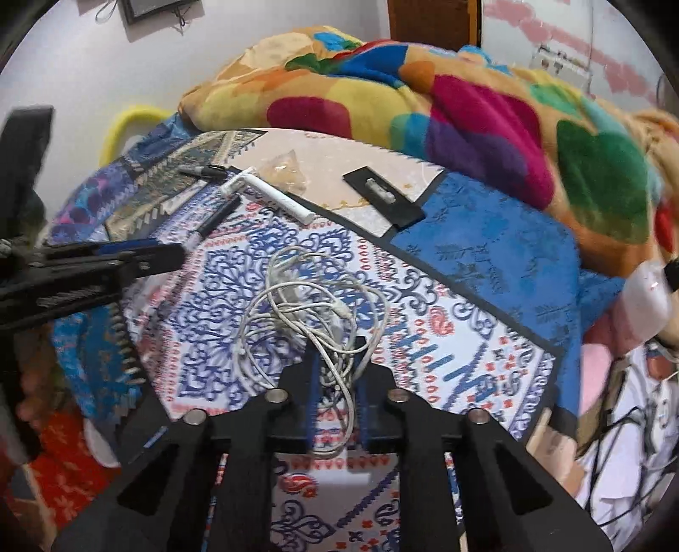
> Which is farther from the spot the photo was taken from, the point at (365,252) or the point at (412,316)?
the point at (365,252)
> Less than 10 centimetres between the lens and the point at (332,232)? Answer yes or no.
no
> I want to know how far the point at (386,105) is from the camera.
26.7 centimetres
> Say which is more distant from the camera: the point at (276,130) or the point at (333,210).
the point at (276,130)
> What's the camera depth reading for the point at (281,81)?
32.5 centimetres
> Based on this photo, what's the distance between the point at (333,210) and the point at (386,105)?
19.4 centimetres
